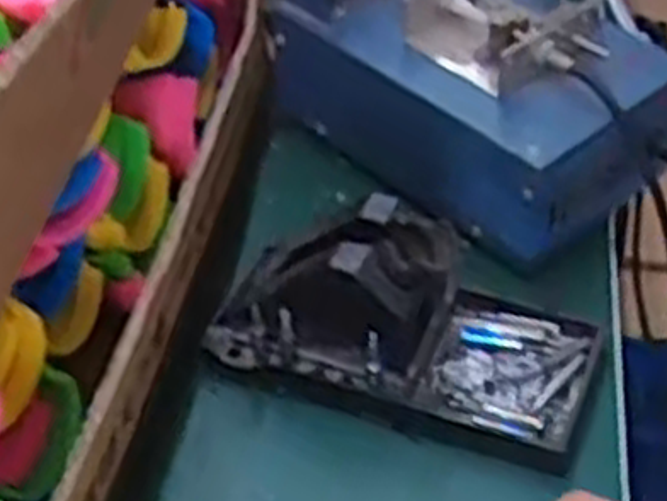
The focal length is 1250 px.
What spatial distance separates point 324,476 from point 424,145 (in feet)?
0.550

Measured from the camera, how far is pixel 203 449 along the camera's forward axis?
511 millimetres

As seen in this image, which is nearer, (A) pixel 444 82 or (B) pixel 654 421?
(A) pixel 444 82

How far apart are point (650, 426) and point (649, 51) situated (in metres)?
0.434

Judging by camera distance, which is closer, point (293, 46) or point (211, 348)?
point (211, 348)

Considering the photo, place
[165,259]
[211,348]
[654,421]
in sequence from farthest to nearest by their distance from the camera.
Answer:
[654,421] → [211,348] → [165,259]

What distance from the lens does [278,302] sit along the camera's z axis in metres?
0.513

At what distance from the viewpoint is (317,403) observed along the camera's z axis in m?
0.524

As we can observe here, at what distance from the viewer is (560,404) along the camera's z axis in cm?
51.3

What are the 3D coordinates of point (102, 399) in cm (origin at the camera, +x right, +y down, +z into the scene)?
(-7.9, 5.1, 44.1)

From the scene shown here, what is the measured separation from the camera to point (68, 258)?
0.507m

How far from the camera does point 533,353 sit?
20.85 inches

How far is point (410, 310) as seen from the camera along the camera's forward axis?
48.9 centimetres

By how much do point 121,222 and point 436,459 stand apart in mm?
159

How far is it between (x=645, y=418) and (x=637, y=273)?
175 mm

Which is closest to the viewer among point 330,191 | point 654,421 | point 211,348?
point 211,348

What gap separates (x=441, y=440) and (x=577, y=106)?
0.516ft

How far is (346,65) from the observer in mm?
594

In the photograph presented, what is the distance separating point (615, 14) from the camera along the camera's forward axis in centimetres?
59.0

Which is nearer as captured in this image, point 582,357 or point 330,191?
point 582,357

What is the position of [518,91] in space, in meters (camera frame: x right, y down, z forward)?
(0.082, -0.071, 0.552)

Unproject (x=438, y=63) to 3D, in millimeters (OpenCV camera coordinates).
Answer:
(48, -86, 576)

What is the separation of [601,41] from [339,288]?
18.1cm
